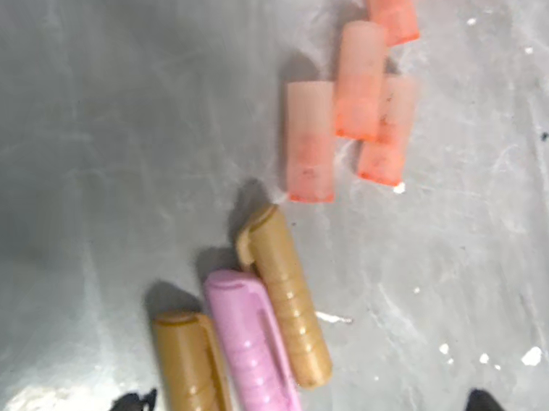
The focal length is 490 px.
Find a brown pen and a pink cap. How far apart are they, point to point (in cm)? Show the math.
Brown pen: at (267, 254), depth ≈ 14.7 cm
Pink cap: at (243, 311), depth ≈ 14.3 cm
Difference across the image ≈ 1.6 cm
Depth difference = 14.7 − 14.3 = 0.4 cm
Total distance = √(difference across the image² + depth difference²) = √(1.6² + 0.4²) = 1.6 cm
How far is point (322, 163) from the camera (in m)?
0.153
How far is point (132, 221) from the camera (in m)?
0.136
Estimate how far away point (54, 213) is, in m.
0.125
